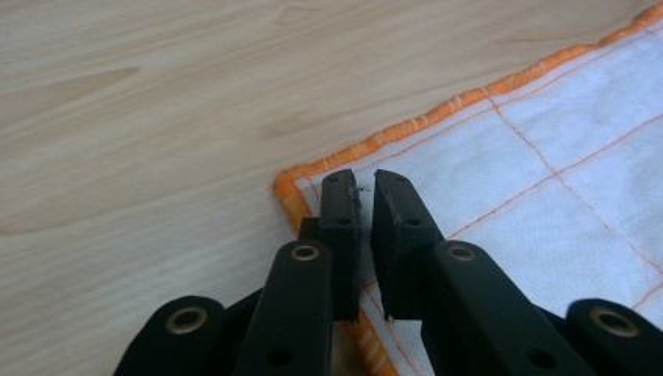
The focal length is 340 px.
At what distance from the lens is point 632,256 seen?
0.368ft

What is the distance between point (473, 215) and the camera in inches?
4.62

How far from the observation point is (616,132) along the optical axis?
0.135 metres

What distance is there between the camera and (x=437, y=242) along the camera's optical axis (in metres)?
0.074

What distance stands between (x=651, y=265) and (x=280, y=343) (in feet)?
0.425

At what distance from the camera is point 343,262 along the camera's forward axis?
7.4 centimetres

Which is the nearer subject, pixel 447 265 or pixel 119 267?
pixel 447 265

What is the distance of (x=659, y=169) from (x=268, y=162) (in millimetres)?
147

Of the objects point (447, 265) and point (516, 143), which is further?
point (516, 143)

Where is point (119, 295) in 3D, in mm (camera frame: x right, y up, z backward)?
(-62, -32, -99)

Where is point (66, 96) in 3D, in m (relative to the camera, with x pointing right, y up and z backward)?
(-0.103, 0.036, -0.131)

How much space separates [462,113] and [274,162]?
0.253 ft

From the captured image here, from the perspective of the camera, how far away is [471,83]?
14.3 centimetres

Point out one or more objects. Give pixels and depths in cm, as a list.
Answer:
- cloth (548, 157): 12.8 cm

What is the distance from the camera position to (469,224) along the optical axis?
11.6 centimetres

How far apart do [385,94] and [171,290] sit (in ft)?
0.345

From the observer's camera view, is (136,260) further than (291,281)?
Yes

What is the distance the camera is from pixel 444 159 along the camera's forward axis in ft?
0.414
